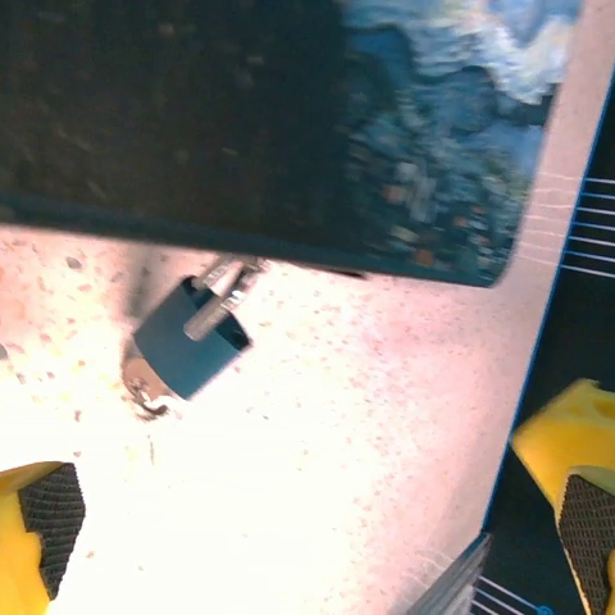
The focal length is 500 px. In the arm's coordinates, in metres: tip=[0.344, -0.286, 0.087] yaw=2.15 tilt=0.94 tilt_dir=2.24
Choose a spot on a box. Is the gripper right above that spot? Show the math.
Box: pixel (437, 154)
Where the gripper would land: (92, 368)
Error right in the picture ≈ 0.039 m
Error up in the picture ≈ 0.057 m
Picture right, in the arm's axes = (cos(yaw), sin(yaw)) = (cos(2.15), sin(2.15)) = (-0.547, 0.837)
Picture up, in the arm's axes = (-sin(yaw), cos(yaw)) = (-0.837, -0.547)
Move = error right × picture right + error up × picture up = 0.039 × (-0.547, 0.837) + 0.057 × (-0.837, -0.547) = (-0.069, 0.001) m
New position = tip + move = (0.344, -0.286) + (-0.069, 0.001) = (0.275, -0.285) m
Distance to move = √((-0.069)² + 0.001²) = 0.069 m
Lined up (within 0.02 m)? 0.069 ≥ 0.02, so no
